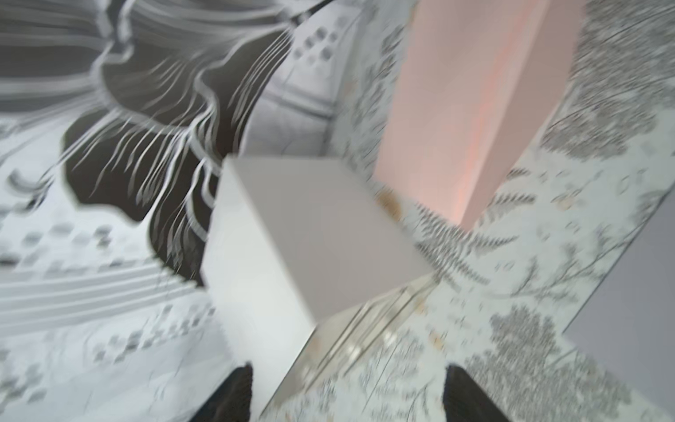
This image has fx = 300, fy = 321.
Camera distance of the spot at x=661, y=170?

0.166 meters

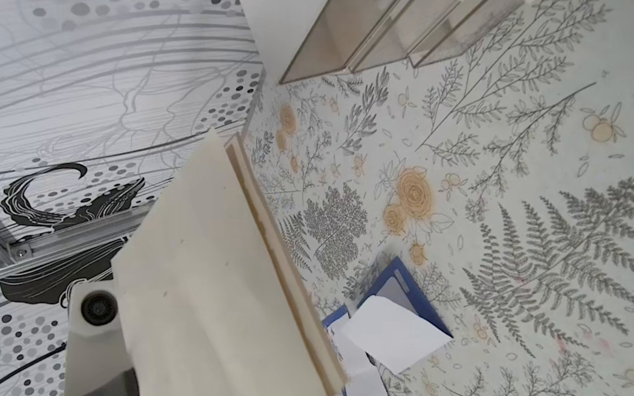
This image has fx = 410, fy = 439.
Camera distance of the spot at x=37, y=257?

0.687 meters

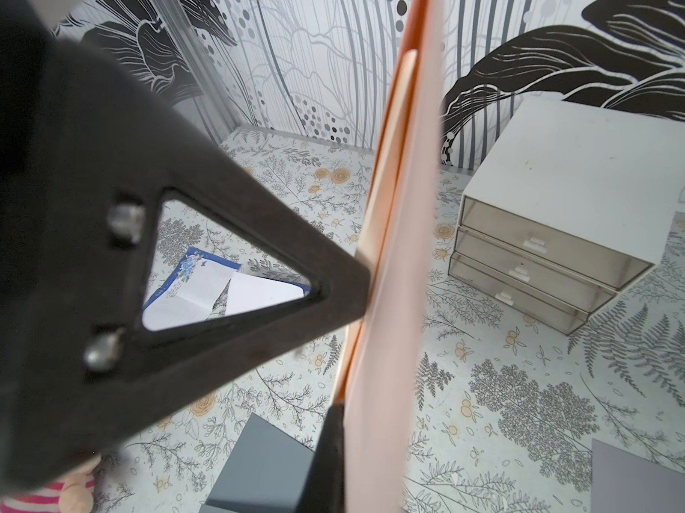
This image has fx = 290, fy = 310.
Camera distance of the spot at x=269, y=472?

0.328 meters

